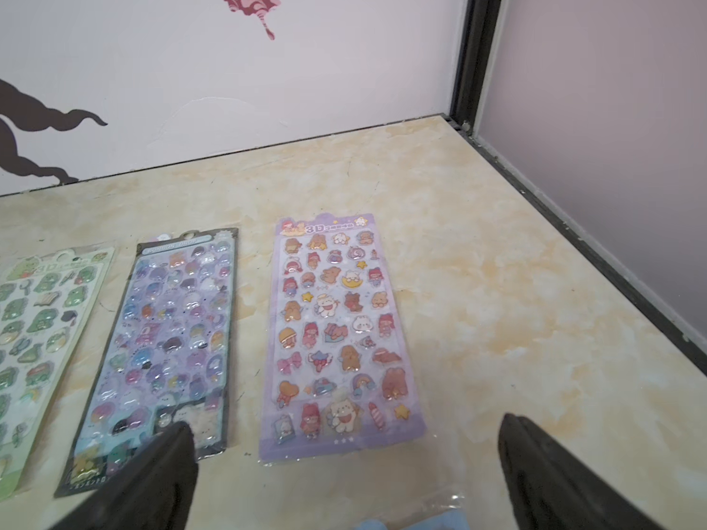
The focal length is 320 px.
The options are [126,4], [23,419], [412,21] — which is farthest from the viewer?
[412,21]

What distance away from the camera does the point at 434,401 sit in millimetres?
198

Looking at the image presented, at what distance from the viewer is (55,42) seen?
34.0 cm

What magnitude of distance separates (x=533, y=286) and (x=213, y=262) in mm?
270

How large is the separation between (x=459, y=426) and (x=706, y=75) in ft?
0.953

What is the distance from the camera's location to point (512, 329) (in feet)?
0.744

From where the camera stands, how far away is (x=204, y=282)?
269 mm

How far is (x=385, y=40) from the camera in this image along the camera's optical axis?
1.372 feet

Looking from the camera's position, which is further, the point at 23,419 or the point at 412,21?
the point at 412,21

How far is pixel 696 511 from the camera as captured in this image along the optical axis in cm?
15.7

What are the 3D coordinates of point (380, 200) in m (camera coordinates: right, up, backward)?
(0.028, 0.064, -0.337)

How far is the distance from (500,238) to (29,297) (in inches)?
16.33

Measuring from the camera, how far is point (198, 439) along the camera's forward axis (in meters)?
0.187

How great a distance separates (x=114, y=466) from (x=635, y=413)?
30.1 centimetres

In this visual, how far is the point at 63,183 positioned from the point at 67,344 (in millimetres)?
300

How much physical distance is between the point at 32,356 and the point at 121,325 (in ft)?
0.198

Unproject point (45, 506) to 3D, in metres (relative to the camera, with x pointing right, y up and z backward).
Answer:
(-0.166, -0.121, -0.172)

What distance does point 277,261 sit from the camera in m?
0.284

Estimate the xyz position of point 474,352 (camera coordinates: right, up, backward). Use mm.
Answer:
(82, -55, -217)

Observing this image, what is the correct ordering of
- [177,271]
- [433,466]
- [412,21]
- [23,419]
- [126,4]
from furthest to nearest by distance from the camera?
[412,21] > [126,4] > [177,271] > [23,419] > [433,466]

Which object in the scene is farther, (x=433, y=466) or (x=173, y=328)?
(x=173, y=328)

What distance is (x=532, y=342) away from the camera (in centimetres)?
21.9
